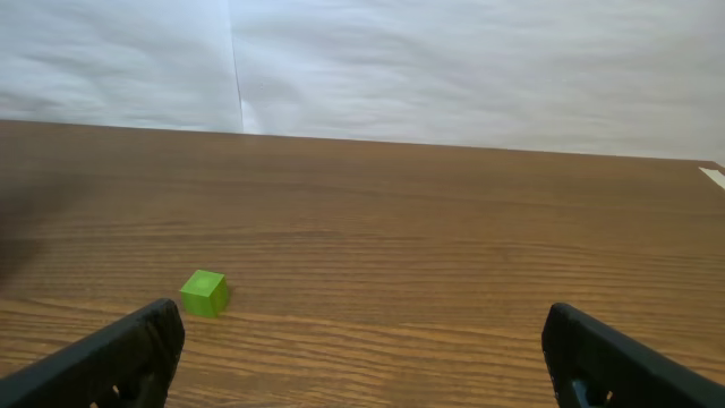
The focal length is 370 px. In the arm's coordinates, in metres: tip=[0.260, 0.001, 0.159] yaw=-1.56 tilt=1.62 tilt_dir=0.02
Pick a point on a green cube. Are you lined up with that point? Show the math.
Green cube: at (205, 295)
Spot straight below the gripper: below the picture
Offset right in the picture ≈ -0.131 m
Offset up in the picture ≈ 0.137 m
Picture right, in the arm's axes = (cos(yaw), sin(yaw)) = (cos(-1.56), sin(-1.56)) = (0.011, -1.000)
Picture up, in the arm's axes = (-sin(yaw), cos(yaw)) = (1.000, 0.011)
Move = offset right · picture right + offset up · picture up = -0.131 · (0.011, -1.000) + 0.137 · (1.000, 0.011) = (0.136, 0.133) m
New position = tip + move = (0.260, 0.001) + (0.136, 0.133) = (0.396, 0.134) m
Length of the move = √(0.136² + 0.133²) = 0.190 m
Lined up (within 0.02 m)? 0.190 ≥ 0.02, so no
